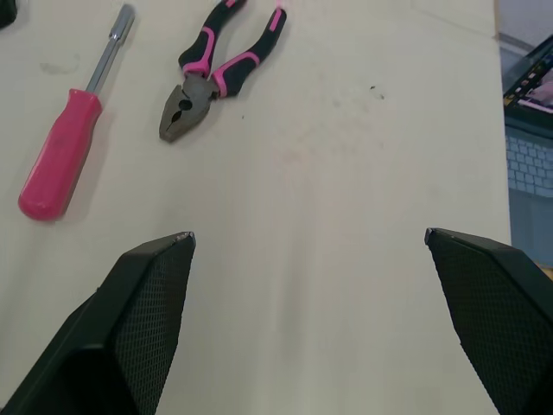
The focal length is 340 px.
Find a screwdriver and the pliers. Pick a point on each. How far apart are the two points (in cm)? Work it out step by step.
Screwdriver: at (48, 188), depth ~ 19.8 cm
Pliers: at (188, 103), depth ~ 24.2 cm
Offset across the image ~ 9.6 cm
Depth offset = 24.2 - 19.8 = 4.4 cm
Total distance = sqrt(offset across the image**2 + depth offset**2) = sqrt(9.6**2 + 4.4**2) = 10.6 cm
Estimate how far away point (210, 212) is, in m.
0.229
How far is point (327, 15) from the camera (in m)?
0.320
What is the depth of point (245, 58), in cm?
26.0
